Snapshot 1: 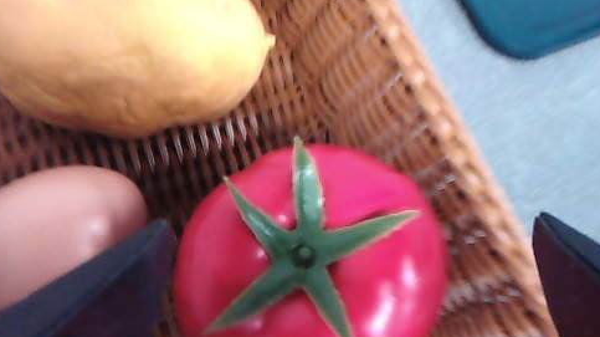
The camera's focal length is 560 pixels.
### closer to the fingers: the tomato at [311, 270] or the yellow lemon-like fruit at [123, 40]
tomato

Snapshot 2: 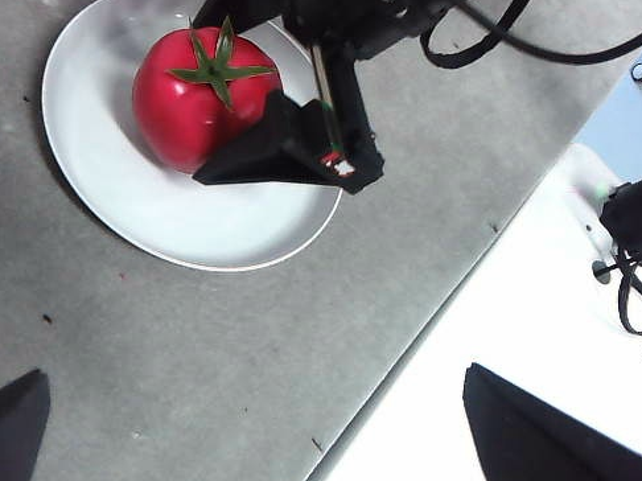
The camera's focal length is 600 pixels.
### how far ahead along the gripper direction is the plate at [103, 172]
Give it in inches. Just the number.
8.4

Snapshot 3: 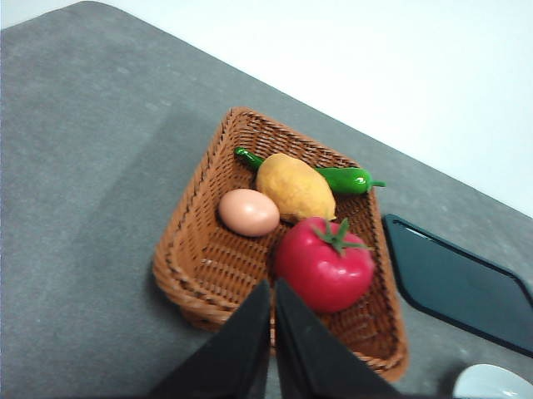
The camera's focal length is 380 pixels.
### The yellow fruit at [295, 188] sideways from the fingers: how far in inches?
right 0.8

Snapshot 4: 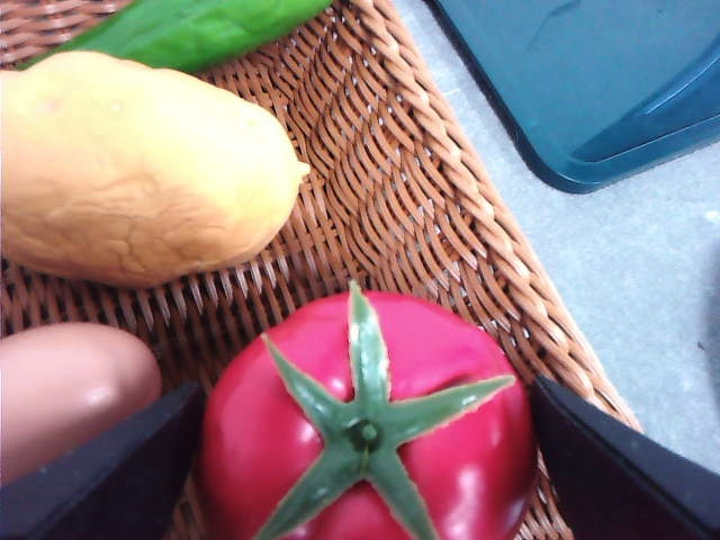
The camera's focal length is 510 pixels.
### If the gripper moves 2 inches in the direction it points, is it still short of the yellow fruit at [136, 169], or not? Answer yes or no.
no

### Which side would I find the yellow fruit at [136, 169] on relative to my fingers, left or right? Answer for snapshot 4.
left

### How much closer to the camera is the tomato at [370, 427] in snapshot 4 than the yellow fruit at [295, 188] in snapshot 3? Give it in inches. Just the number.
10.6

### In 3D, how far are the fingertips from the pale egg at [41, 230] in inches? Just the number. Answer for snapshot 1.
4.2

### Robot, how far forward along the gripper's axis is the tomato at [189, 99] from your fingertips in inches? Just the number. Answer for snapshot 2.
7.9

